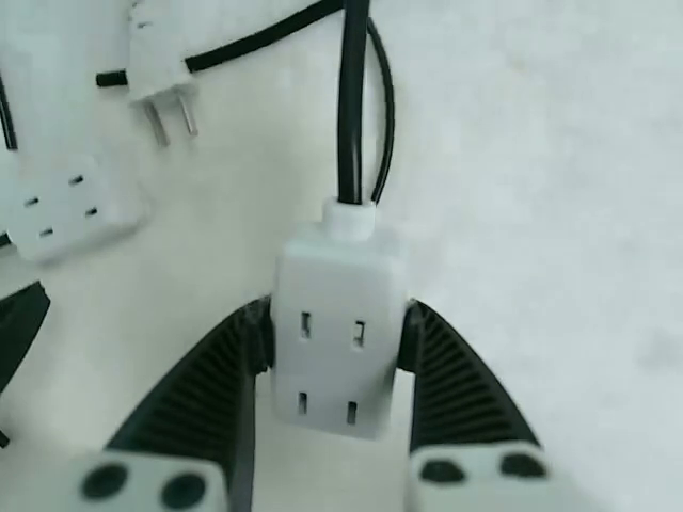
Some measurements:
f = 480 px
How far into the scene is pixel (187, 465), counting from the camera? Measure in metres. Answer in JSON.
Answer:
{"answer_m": 0.075}
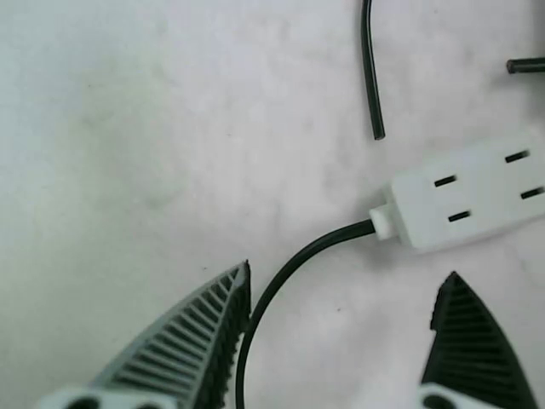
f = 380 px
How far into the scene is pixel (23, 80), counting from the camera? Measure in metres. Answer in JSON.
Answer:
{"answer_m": 0.178}
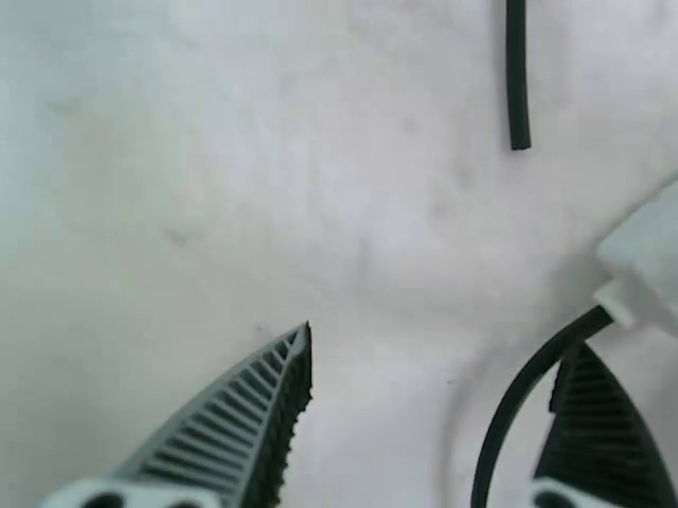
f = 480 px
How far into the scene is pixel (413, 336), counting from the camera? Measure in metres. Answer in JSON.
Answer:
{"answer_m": 0.133}
